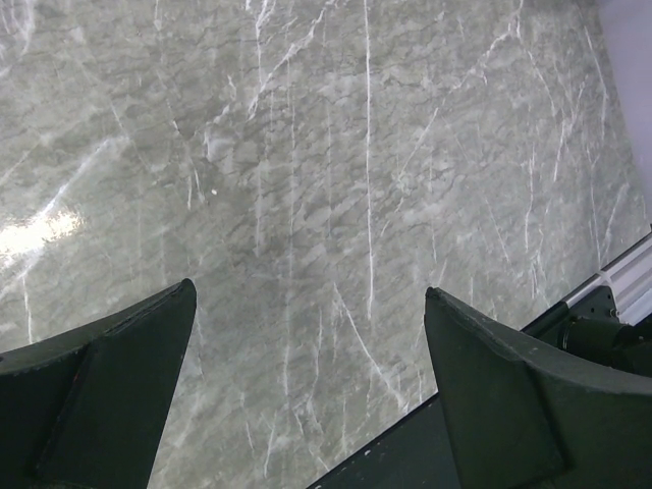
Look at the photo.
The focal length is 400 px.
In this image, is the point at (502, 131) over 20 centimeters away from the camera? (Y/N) Y
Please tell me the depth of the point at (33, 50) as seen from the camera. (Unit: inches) The point at (33, 50) sits about 10.1 inches away.
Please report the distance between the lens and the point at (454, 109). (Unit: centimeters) It's about 41.8 centimeters away.
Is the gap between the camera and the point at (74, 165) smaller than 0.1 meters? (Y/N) N
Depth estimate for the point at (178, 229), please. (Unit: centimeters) The depth is 29.3 centimeters.
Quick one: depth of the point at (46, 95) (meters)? Maybe 0.258 meters.
